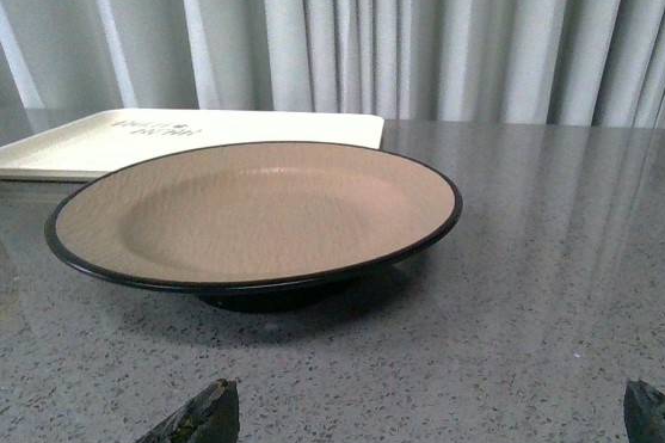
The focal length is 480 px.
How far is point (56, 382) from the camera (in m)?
0.21
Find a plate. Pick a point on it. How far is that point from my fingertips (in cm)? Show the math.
Where the fingertips would meet: pixel (419, 394), depth ~ 10.0 cm
Plate: pixel (258, 211), depth ~ 32.0 cm
Ahead = object depth - fingertip depth = 32.0 - 10.0 = 22.0 cm
Right of the fingertips ~ -9.1 cm
Down from the fingertips ~ -7.3 cm
Distance = sqrt(ahead**2 + right**2 + down**2) = sqrt(22.0**2 + (-9.1)**2 + (-7.3)**2) = 24.9 cm
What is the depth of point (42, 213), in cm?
37.7
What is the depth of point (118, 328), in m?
0.24
